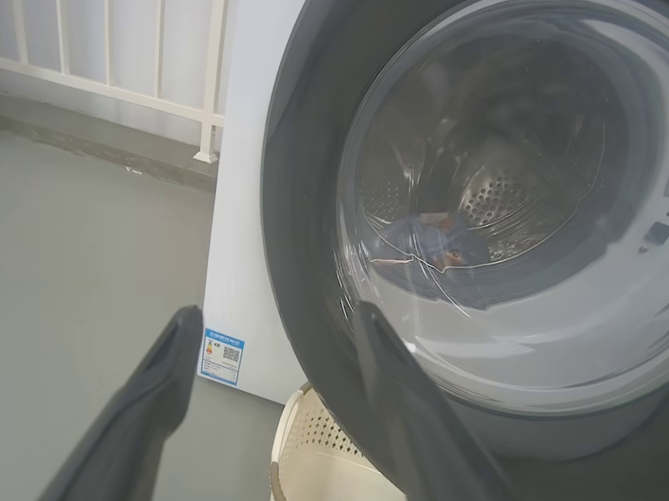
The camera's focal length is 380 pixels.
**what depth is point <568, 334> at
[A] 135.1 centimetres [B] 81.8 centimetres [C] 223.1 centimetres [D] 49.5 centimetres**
[D] 49.5 centimetres

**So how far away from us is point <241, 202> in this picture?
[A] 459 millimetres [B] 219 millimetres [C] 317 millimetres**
[A] 459 millimetres

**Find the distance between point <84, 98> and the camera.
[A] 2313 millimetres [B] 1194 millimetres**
[B] 1194 millimetres

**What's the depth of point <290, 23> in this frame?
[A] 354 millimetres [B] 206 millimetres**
[A] 354 millimetres

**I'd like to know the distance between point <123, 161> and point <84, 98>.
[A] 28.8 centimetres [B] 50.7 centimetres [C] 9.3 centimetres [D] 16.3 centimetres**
[A] 28.8 centimetres

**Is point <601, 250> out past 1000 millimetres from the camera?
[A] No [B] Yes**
[A] No

